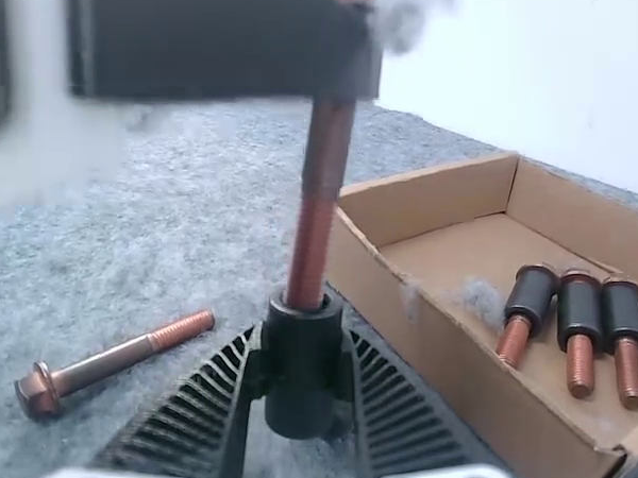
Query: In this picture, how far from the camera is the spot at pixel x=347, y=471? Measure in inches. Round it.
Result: 6 inches.
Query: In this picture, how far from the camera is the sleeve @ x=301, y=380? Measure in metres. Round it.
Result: 0.12 metres.
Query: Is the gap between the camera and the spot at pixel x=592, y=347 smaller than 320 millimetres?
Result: Yes.
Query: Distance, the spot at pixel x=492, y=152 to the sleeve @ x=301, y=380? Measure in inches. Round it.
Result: 14 inches.
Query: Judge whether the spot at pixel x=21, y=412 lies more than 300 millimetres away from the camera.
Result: No.
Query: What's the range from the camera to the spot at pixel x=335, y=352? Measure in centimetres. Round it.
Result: 12 centimetres.
